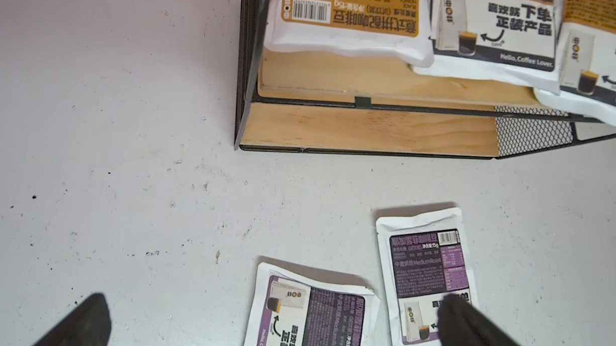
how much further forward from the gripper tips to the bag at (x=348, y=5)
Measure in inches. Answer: 5.3
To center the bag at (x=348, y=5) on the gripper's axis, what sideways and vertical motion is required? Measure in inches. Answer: 1.7 to the right, 2.3 up
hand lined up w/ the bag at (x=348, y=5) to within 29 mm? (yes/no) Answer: No
